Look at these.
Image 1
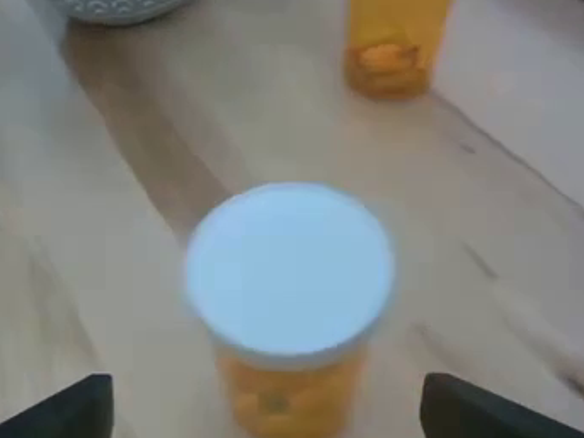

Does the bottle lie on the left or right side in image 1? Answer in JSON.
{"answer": "right"}
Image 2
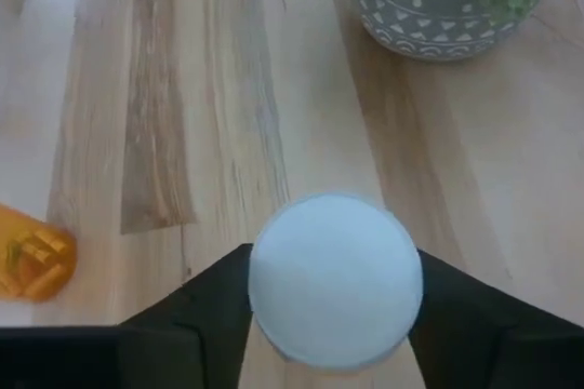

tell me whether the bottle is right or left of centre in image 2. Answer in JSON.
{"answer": "left"}
